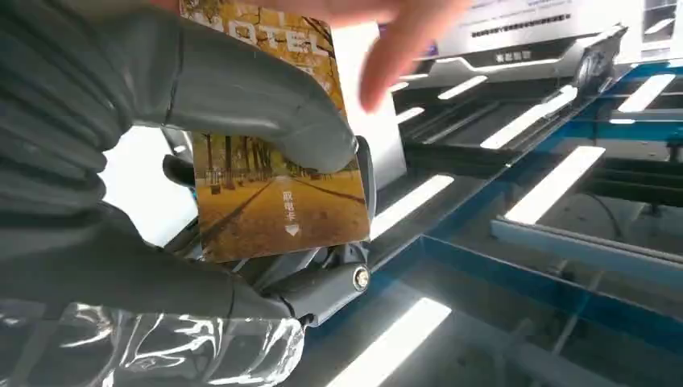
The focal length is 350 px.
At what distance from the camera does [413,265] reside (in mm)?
2558

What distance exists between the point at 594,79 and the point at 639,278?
3.093 metres

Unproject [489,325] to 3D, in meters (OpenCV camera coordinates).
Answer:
(0.865, 0.760, 2.038)

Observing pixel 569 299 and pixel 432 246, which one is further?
pixel 432 246

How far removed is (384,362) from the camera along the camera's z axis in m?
1.825

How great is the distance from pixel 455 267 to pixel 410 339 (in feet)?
2.297

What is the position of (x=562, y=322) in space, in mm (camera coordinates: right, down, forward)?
(1241, 709, 1944)

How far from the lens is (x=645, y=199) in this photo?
2667mm

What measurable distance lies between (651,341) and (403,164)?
2701 millimetres

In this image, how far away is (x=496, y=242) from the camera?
8.220ft

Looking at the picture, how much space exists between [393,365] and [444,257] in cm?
89.1

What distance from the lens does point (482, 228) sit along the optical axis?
2.636 m

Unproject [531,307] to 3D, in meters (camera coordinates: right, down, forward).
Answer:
(1.132, 0.664, 2.062)

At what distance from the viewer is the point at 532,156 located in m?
3.241

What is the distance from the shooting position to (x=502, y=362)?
6.061 ft

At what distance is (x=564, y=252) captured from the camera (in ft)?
7.140

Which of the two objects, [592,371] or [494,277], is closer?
[592,371]

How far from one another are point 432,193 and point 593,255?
1.387 metres

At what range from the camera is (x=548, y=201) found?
2.555 meters

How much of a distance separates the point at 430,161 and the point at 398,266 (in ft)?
6.212
